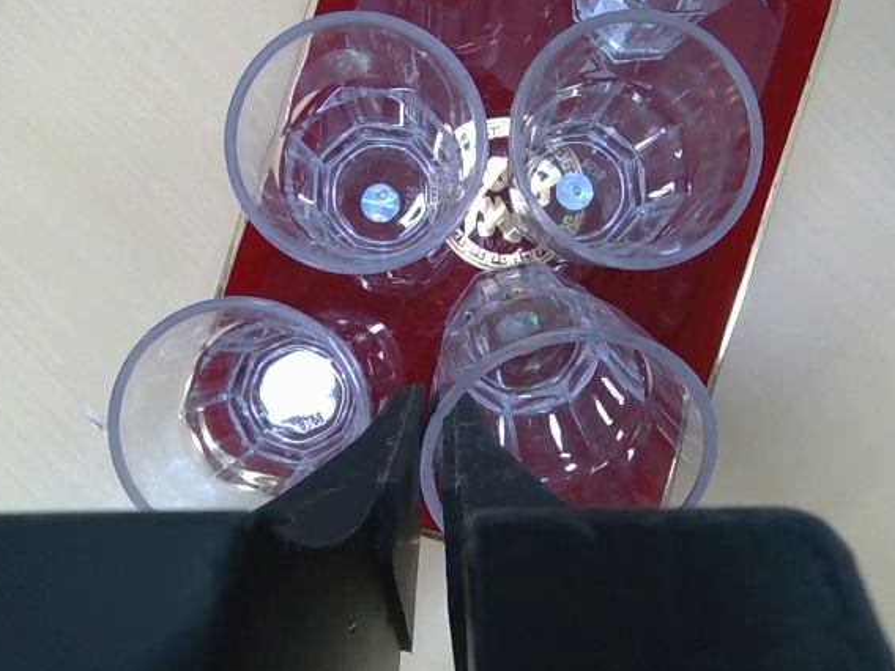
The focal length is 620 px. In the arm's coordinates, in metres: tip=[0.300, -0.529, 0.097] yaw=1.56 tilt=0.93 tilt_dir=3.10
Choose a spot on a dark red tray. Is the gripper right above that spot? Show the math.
Dark red tray: at (498, 21)
Going straight down, the gripper lands at: (435, 385)
Offset right in the picture ≈ 0.023 m
Offset up in the picture ≈ 0.130 m
Picture right, in the arm's axes = (cos(yaw), sin(yaw)) = (cos(1.56), sin(1.56)) = (0.011, 1.000)
Picture up, in the arm's axes = (-sin(yaw), cos(yaw)) = (-1.000, 0.011)
Move = offset right × picture right + offset up × picture up = 0.023 × (0.011, 1.000) + 0.130 × (-1.000, 0.011) = (-0.130, 0.024) m
New position = tip + move = (0.300, -0.529) + (-0.130, 0.024) = (0.170, -0.505) m
Distance to move = √((-0.130)² + 0.024²) = 0.132 m
Lined up (within 0.02 m)? 0.132 ≥ 0.02, so no
